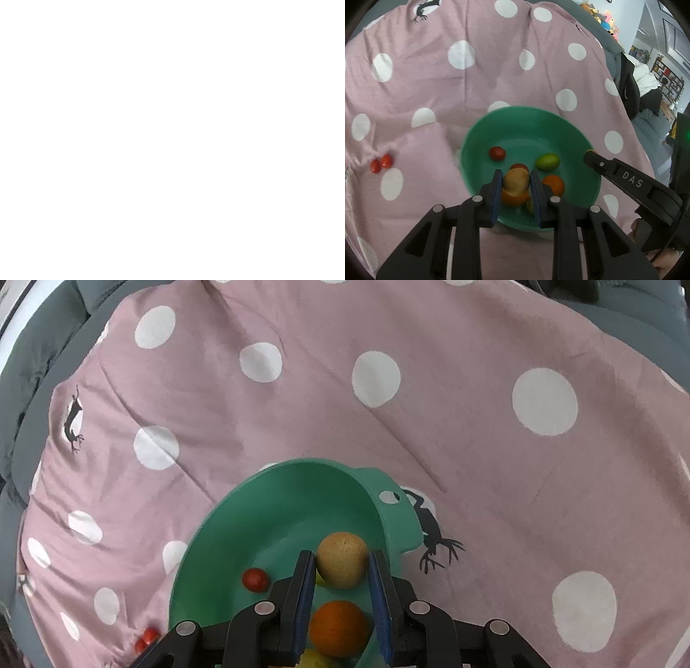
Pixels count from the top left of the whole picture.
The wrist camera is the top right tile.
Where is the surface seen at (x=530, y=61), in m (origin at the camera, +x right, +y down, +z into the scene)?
(0.039, -0.240, 0.352)

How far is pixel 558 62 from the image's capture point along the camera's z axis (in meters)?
0.34

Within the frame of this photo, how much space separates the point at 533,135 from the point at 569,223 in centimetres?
21.9

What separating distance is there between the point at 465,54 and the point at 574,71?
31.4 cm

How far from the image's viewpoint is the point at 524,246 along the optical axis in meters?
0.12

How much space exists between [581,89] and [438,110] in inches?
15.79

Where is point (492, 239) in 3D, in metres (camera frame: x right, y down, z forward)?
(-0.031, 0.121, 0.126)

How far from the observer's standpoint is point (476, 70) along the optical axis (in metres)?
0.28

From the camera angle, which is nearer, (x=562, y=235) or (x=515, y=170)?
(x=562, y=235)

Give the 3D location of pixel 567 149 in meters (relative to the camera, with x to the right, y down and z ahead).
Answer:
(0.097, 0.017, 0.245)

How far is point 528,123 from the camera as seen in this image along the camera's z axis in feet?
0.83

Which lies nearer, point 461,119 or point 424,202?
point 424,202

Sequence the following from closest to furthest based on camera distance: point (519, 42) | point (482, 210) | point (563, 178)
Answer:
point (482, 210), point (563, 178), point (519, 42)

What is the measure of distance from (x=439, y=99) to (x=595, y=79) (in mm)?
452

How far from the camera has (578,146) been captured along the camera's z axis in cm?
22.3

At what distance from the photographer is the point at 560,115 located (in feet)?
1.17

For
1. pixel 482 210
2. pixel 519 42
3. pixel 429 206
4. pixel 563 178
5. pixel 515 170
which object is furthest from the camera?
pixel 519 42

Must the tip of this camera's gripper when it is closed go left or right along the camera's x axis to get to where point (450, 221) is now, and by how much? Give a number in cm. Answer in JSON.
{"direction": "left", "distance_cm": 4.2}

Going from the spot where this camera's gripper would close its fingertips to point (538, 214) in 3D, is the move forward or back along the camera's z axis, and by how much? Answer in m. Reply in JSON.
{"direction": "back", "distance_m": 0.059}

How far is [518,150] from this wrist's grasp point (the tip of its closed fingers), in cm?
12.8

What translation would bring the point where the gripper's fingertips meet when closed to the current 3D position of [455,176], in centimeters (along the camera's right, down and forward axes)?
(-9.2, 1.9, 4.7)

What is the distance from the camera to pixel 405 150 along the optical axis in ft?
0.66

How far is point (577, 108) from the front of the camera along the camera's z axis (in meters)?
0.35

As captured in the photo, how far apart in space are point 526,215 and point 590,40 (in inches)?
24.34

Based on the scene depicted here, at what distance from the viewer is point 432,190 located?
0.18m

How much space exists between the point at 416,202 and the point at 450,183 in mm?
79

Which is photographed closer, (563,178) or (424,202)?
(424,202)
